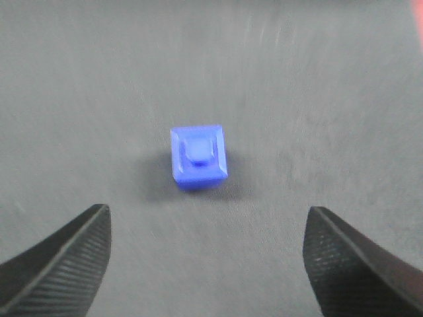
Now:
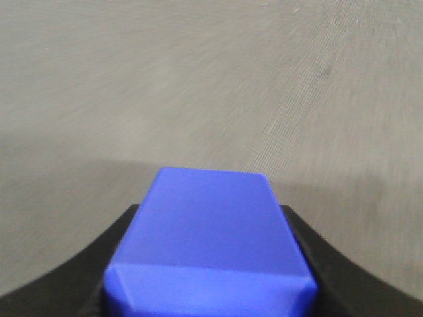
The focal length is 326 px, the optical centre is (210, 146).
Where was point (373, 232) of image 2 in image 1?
[295, 193]
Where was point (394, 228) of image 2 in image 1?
[307, 189]
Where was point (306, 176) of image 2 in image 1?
[242, 162]
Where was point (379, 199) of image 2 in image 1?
[292, 170]
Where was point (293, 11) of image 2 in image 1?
[213, 62]
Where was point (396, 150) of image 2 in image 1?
[295, 136]
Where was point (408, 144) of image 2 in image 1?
[301, 132]
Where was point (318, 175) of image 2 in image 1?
[250, 161]
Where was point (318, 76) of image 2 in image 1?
[237, 98]
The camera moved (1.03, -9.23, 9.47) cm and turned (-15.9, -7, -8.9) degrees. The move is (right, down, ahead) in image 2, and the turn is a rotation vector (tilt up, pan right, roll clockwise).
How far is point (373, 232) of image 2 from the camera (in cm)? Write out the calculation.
In image 1: (295, 193)
Lens distortion: small
Corrected for the turn = (295, 193) rotated by (15.9, 7, 8.9) degrees = (337, 119)
Parallax in y = 119 - 232 = -113 px
Pixels from centre = 119 - 146 = -27 px
Depth = (focal length * move down - pixels from centre * move ahead) / parallax = (326 * (-9.23) - (-27) * 9.47) / (-113) = (-3008.98 - (-255.69)) / (-113) = -2753.29 / (-113) = 24.4 cm
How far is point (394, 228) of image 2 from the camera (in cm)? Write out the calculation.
In image 1: (307, 189)
Lens distortion: small
Corrected for the turn = (307, 189) rotated by (15.9, 7, 8.9) degrees = (351, 116)
Parallax in y = 116 - 228 = -112 px
Pixels from centre = 116 - 146 = -30 px
Depth = (focal length * move down - pixels from centre * move ahead) / parallax = (326 * (-9.23) - (-30) * 9.47) / (-112) = (-3008.98 - (-284.1)) / (-112) = -2724.88 / (-112) = 24.3 cm
